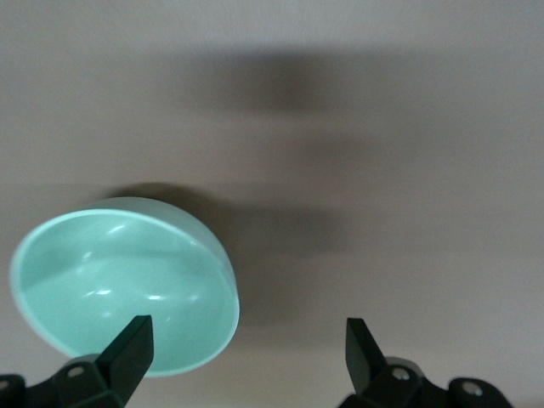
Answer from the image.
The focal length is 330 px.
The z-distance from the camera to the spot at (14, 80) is 19.6 centimetres.
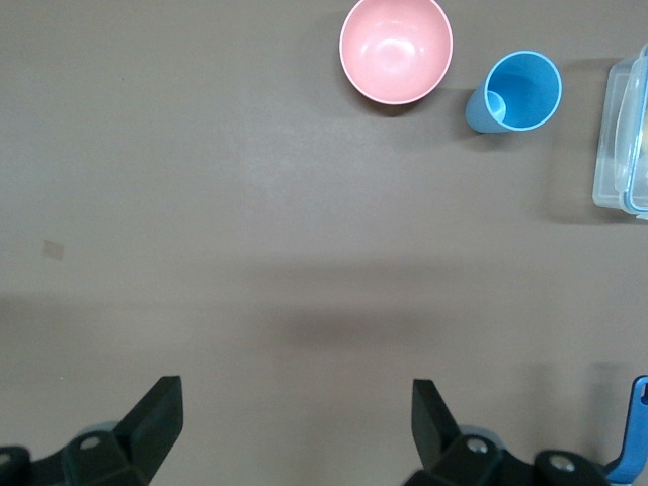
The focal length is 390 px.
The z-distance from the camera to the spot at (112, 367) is 58.0 centimetres.
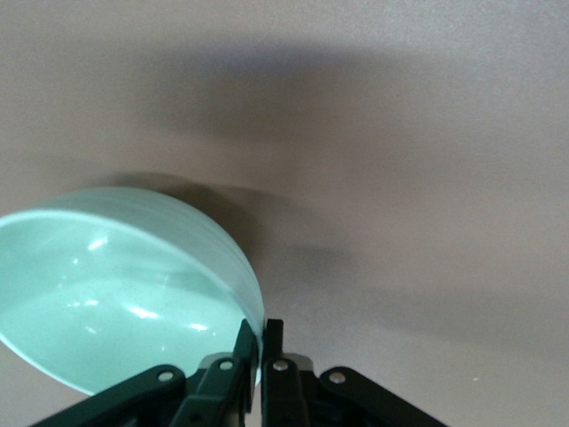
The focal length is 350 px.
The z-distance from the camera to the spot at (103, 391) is 10.2 centimetres.
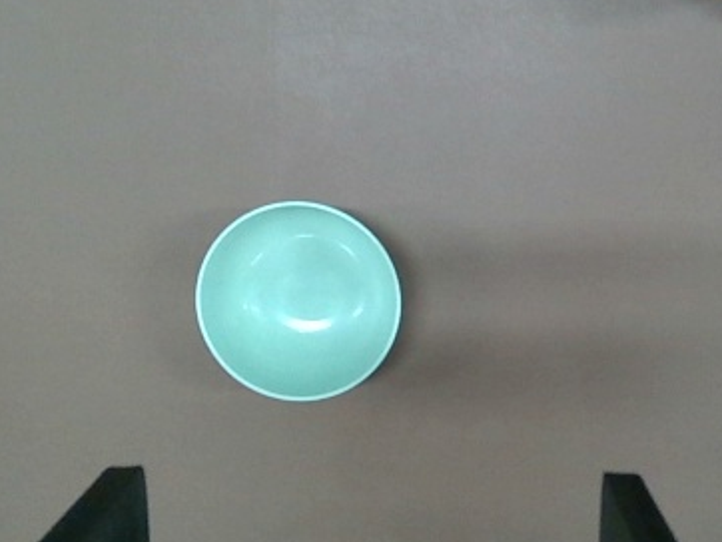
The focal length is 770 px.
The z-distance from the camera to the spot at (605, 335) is 55.3 centimetres.
